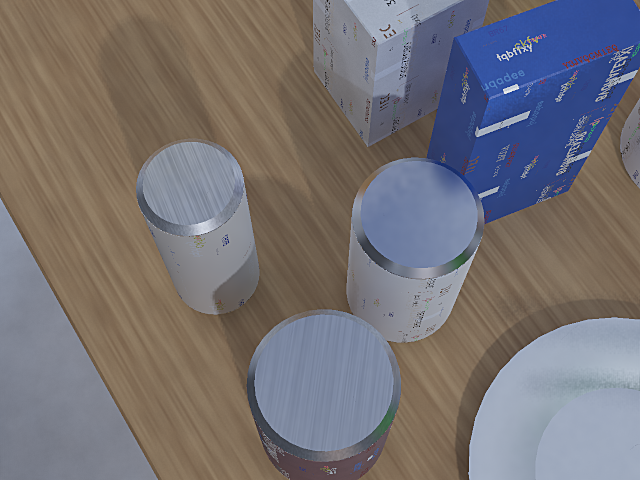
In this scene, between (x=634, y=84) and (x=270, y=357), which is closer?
(x=270, y=357)

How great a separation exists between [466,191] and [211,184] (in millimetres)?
127

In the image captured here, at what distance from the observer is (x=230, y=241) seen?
0.477m

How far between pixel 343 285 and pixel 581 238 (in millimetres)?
154

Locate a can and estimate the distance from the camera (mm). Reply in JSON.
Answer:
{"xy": [411, 246], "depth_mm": 457}

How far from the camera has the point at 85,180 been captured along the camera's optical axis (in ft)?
1.987

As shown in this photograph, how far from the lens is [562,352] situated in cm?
54.9

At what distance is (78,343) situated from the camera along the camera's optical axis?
139.7cm

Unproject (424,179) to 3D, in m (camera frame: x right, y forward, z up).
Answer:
(0.053, 0.470, 0.030)

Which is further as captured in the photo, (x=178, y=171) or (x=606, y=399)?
(x=606, y=399)

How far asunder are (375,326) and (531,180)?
0.127 metres

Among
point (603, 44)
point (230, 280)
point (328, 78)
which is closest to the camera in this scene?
point (603, 44)

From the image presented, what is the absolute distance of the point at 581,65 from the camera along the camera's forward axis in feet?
1.431

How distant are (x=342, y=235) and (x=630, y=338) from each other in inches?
7.23

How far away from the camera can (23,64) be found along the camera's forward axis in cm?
63.9

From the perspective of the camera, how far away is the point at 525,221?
1.950 ft

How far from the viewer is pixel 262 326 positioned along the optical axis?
569mm

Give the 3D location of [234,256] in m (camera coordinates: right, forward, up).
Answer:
(-0.045, 0.497, -0.009)
